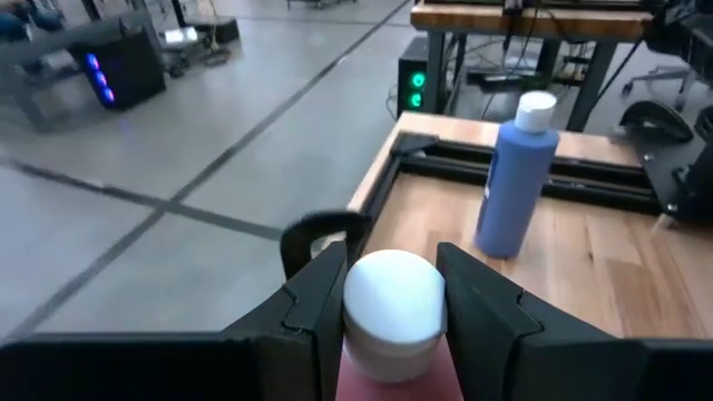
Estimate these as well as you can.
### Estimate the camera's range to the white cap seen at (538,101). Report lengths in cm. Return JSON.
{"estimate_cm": 30}

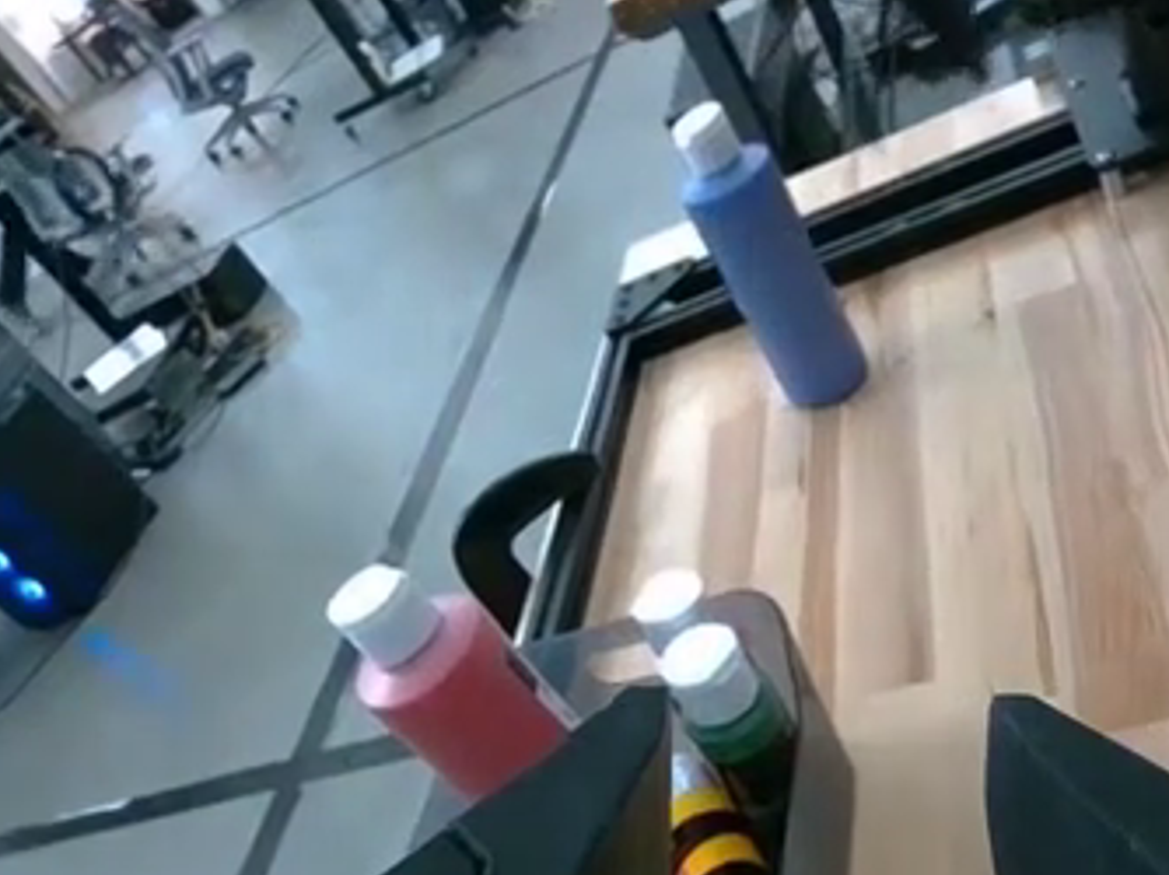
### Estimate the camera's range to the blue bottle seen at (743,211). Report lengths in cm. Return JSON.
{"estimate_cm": 55}

